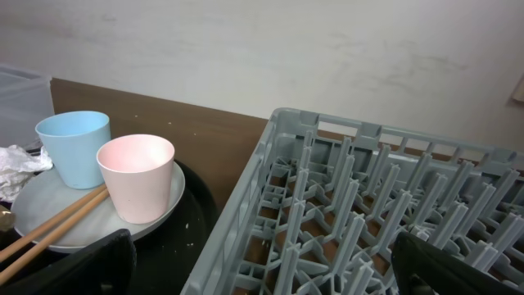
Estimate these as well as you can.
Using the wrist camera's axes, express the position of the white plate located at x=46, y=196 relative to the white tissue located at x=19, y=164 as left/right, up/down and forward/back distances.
28 millimeters to the right, 40 millimeters down, 5 millimeters forward.
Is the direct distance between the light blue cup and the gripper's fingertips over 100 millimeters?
Yes.
